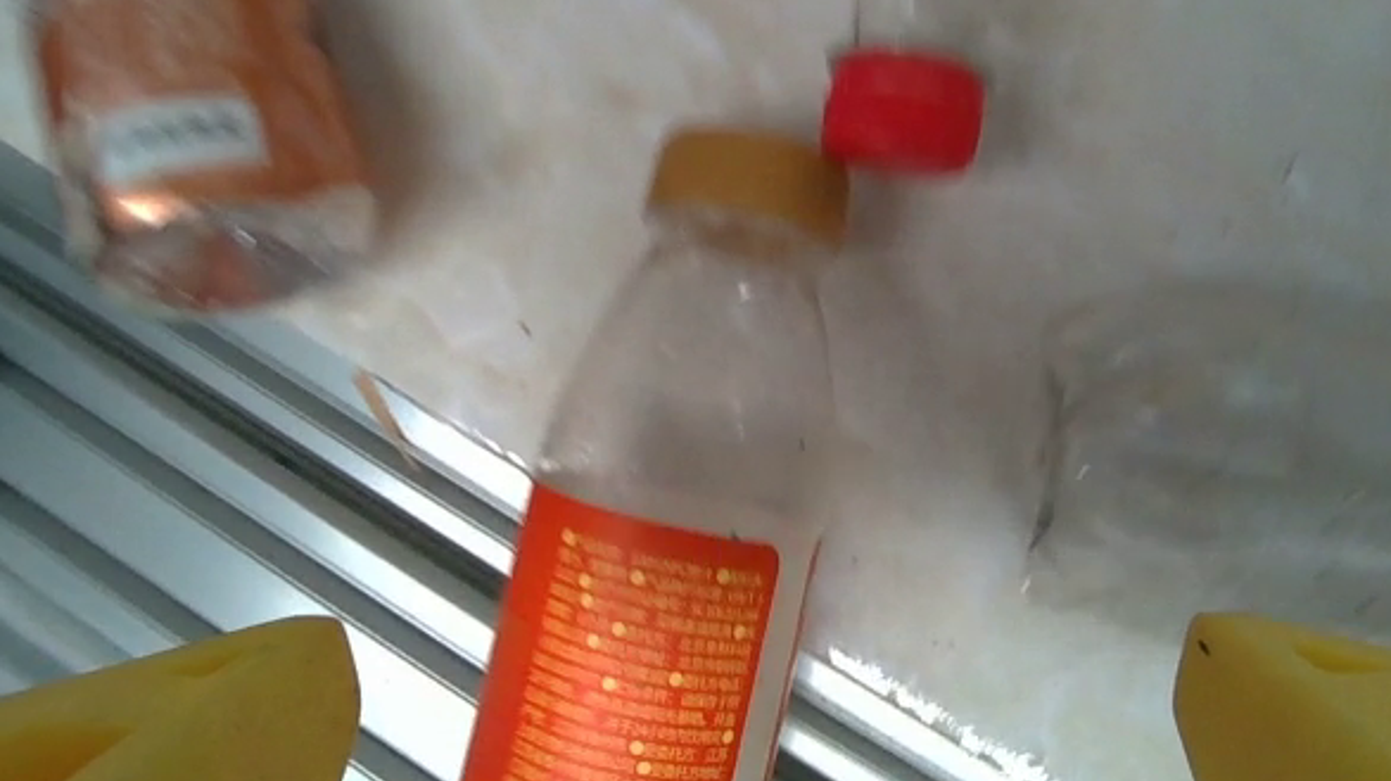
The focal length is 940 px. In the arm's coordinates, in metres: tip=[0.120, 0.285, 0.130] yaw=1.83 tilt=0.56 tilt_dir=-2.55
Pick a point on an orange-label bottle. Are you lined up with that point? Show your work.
Orange-label bottle: pixel (644, 682)
Spot straight below the gripper: (865, 505)
Offset right in the picture ≈ -0.032 m
Offset up in the picture ≈ -0.022 m
Picture right, in the arm's axes = (cos(yaw), sin(yaw)) = (cos(1.83), sin(1.83)) = (-0.256, 0.967)
Picture up, in the arm's axes = (-sin(yaw), cos(yaw)) = (-0.967, -0.256)
Move = offset right × picture right + offset up × picture up = -0.032 × (-0.256, 0.967) + (-0.022) × (-0.967, -0.256) = (0.029, -0.025) m
Target = tip + move = (0.120, 0.285) + (0.029, -0.025) = (0.149, 0.260) m
Length of the move = √(0.029² + (-0.025)²) = 0.038 m
Lined up (within 0.02 m)? 0.038 ≥ 0.02, so no
